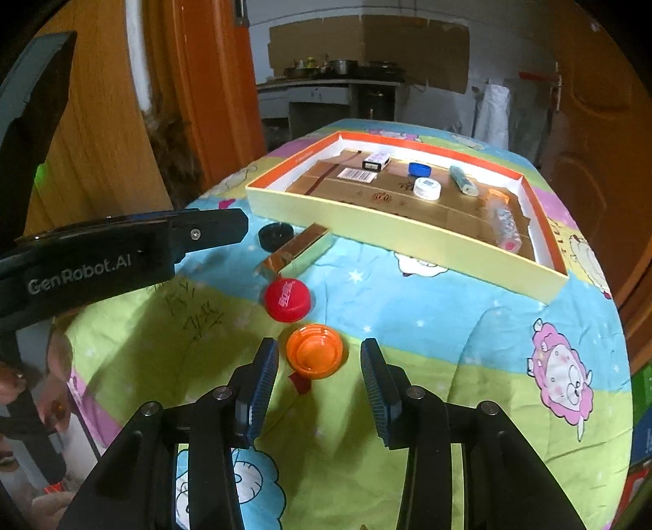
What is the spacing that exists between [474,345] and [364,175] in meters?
0.23

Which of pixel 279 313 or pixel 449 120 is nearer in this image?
pixel 279 313

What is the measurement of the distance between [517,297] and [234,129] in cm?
40.7

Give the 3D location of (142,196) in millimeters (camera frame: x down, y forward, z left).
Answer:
(-97, 229, 210)

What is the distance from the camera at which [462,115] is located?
150.1cm

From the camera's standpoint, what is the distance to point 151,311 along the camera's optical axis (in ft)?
0.55

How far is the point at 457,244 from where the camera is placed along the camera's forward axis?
161 mm

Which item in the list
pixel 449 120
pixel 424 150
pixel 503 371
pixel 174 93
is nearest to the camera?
pixel 503 371

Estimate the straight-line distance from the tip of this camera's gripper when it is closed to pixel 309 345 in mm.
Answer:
14

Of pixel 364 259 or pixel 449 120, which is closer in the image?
pixel 364 259

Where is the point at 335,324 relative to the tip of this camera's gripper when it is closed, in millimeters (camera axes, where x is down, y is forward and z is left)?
(-8, 27, -8)

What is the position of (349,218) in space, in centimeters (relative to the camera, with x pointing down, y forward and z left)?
(-4.8, 19.4, -2.2)

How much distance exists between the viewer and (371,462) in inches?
3.80

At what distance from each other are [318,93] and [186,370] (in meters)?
1.92

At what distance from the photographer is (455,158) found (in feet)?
0.98

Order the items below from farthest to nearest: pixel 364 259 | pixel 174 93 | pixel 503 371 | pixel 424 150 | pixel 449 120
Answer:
pixel 449 120
pixel 424 150
pixel 174 93
pixel 364 259
pixel 503 371

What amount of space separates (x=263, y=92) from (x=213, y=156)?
1842 millimetres

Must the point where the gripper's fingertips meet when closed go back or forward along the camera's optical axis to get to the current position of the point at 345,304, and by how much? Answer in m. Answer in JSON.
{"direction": "forward", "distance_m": 0.037}

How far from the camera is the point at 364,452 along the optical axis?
0.10 metres

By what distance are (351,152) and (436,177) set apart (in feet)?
0.48

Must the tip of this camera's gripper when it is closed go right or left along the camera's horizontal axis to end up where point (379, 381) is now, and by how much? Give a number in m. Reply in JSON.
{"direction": "right", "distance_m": 0.020}

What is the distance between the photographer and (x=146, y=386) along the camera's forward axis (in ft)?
0.41

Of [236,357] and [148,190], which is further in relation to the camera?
[148,190]

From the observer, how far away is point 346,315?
0.524 feet

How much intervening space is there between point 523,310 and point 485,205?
0.481 feet

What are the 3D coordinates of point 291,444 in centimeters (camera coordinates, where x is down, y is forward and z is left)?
(8.3, 10.6, 1.5)

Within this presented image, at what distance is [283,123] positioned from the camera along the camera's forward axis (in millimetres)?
1802
